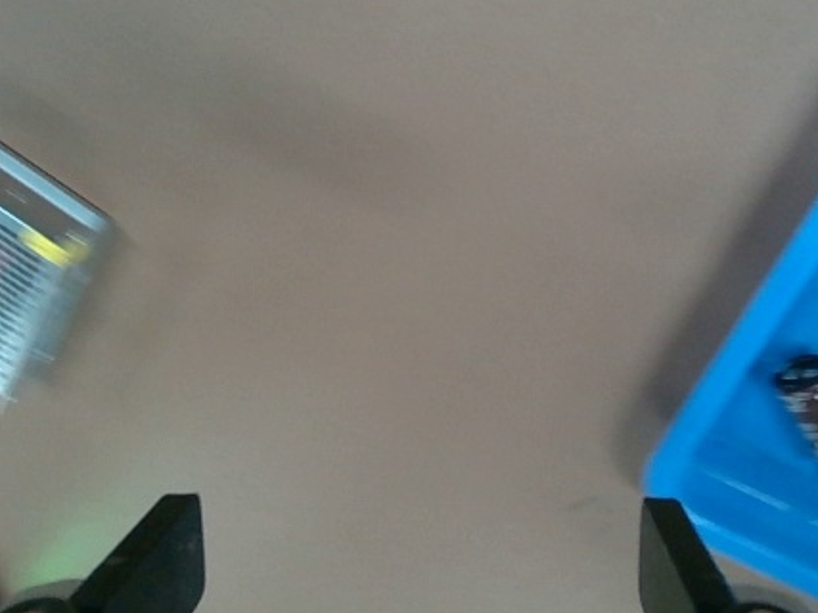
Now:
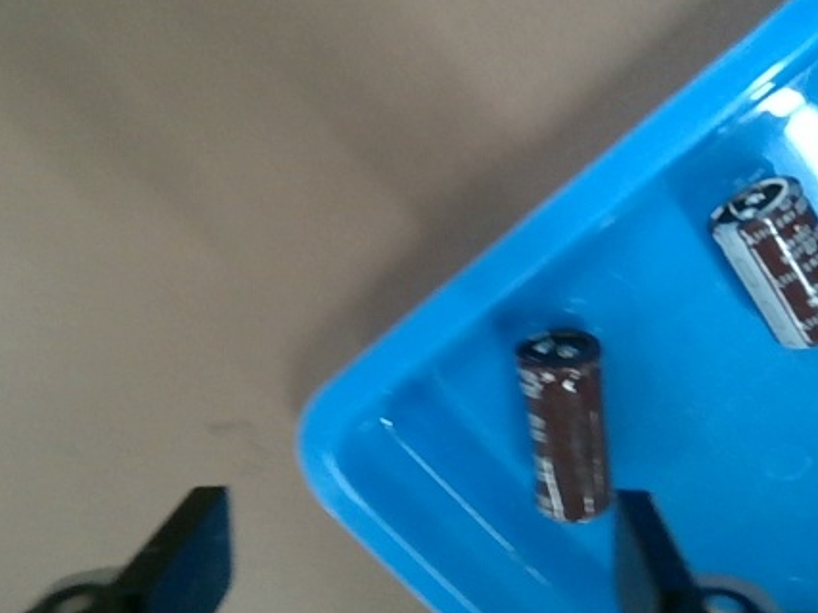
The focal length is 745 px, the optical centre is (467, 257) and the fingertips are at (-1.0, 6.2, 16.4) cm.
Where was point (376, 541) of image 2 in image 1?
[724, 545]
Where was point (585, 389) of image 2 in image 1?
out of view
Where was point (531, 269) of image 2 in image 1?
[766, 328]
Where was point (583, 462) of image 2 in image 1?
out of view
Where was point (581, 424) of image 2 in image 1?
out of view
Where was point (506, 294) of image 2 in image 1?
[754, 350]
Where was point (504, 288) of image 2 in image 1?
[752, 346]
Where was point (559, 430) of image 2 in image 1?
out of view
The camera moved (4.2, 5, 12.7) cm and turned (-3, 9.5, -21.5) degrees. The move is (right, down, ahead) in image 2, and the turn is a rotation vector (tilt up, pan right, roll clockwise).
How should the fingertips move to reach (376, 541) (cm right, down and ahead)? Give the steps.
Same point in image 1: (724, 545)
Lens distortion: small
With the camera's turn undone = (724, 545) rotated by (3, -9.5, 21.5) degrees = (483, 542)
Shift in x = 483 - 376 = 107 px
Pixels from centre = 483 - 467 = 16 px
Depth = (focal length * move right - pixels from centre * move ahead) / shift = (745 * 4.2 - 16 * 12.7) / 107 = (3129 - 203.2) / 107 = 2925.8 / 107 = 27.3 cm
Right of the camera = (x - centre x) * depth / focal length = (376 - 467) * 27.3 / 745 = -3.3 cm
Down from the camera = (y - centre y) * depth / focal length = (541 - 257) * 27.3 / 745 = 10.4 cm
From the fingertips = (right, down, depth) - fingertips = (-3.3, 10.4, 27.3) - (-1.0, 6.2, 16.4) = (-2.3, 4.2, 10.9) cm
Between the fingers? no
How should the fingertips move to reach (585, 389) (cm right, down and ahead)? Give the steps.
Same point in image 1: out of view, so can't triangulate
Estimated depth ~ 24.1 cm
Right of the camera = (x - centre x) * depth / focal length = (585 - 467) * 24.1 / 745 = 3.8 cm
Down from the camera = (y - centre y) * depth / focal length = (389 - 257) * 24.1 / 745 = 4.3 cm
From the fingertips = (right, down, depth) - fingertips = (3.8, 4.3, 24.1) - (-1.0, 6.2, 16.4) = (4.8, -1.9, 7.7) cm
Between the fingers? no
